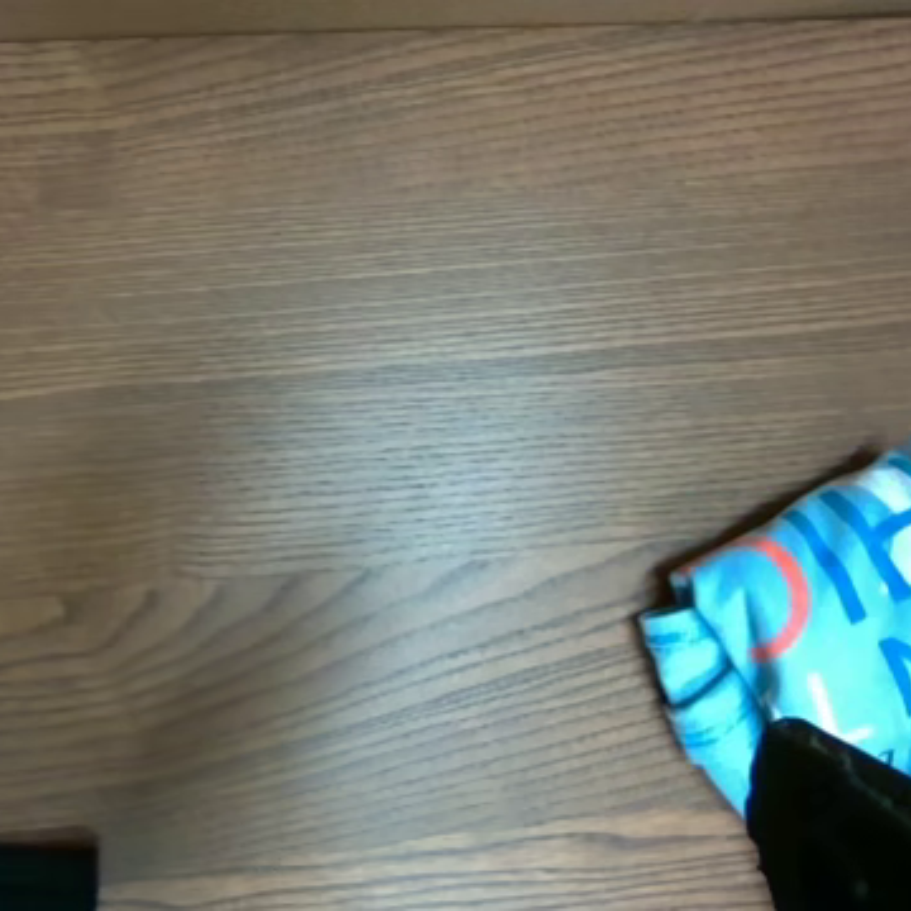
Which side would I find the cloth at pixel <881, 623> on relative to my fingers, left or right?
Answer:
right
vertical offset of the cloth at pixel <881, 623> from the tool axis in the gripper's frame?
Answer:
0.137 m down
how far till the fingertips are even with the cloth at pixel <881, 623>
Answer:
0.201 m
